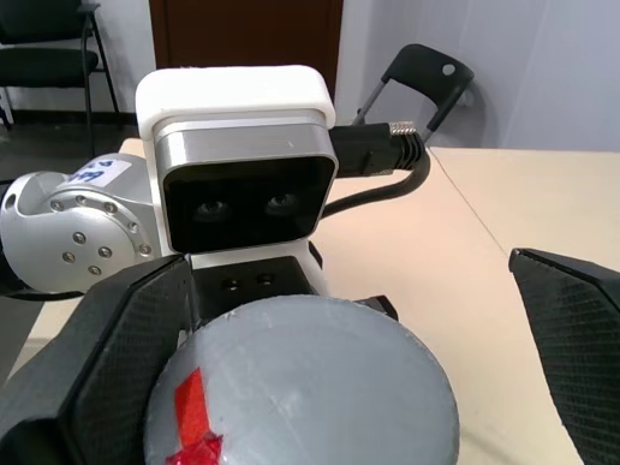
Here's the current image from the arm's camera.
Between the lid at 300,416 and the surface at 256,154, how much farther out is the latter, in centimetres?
Approximately 4 cm.
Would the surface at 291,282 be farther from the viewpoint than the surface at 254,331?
Yes.
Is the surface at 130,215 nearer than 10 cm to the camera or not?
No.
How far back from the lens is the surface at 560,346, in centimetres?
Approximately 8 cm.
